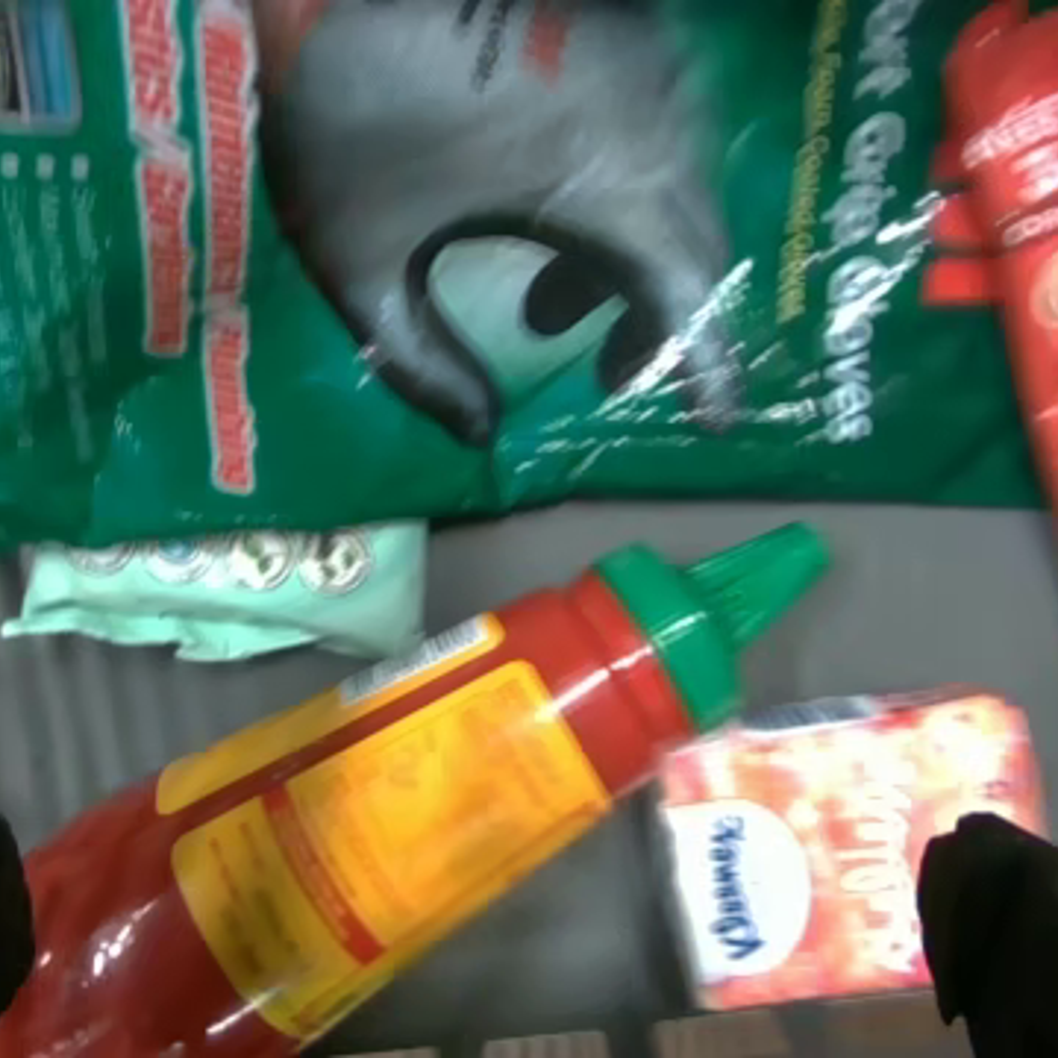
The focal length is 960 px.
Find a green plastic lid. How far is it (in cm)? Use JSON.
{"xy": [706, 603], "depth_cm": 18.0}
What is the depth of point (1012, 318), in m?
0.189
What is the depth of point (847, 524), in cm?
20.7
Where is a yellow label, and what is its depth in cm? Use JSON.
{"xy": [348, 865], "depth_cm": 16.4}
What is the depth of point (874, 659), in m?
0.211
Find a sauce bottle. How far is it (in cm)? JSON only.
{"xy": [257, 883], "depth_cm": 16.3}
